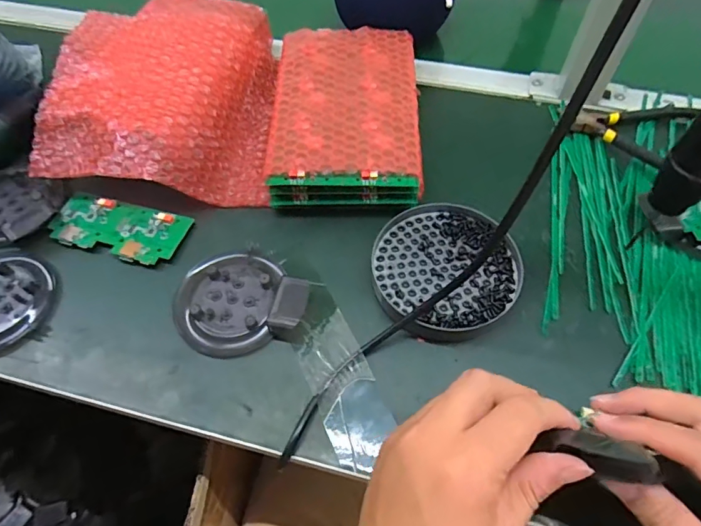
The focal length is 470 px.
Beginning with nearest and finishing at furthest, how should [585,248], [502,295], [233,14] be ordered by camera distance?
[502,295]
[585,248]
[233,14]

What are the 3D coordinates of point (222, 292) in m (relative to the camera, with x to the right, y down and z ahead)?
(-0.101, 0.023, 0.367)

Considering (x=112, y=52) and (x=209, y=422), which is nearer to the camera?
(x=209, y=422)

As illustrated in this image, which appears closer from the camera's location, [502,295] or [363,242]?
[502,295]

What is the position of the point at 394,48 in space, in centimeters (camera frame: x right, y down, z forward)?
(4.5, -21.6, 46.9)

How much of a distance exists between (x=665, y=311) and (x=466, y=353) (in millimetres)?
159

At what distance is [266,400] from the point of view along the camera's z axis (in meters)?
0.324

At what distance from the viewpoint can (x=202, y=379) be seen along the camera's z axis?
0.334 metres

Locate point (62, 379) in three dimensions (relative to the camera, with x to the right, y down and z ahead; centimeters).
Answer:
(-20.7, 8.4, 33.5)

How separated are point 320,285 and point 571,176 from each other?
0.836 ft

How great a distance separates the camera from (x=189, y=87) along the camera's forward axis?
42.0cm

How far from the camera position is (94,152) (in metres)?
0.392

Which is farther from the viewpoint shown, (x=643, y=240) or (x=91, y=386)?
(x=643, y=240)

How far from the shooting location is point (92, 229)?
0.401 metres

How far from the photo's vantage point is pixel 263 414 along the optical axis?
0.318 m

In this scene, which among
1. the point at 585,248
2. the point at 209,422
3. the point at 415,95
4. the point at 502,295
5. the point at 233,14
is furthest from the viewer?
the point at 233,14

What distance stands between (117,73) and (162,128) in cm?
8.0

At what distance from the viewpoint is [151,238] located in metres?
0.393

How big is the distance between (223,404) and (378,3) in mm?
467

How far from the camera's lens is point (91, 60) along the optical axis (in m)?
0.424

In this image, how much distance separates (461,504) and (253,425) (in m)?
0.159

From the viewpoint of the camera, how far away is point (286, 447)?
12.01 inches

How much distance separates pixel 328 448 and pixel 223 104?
1.050 feet
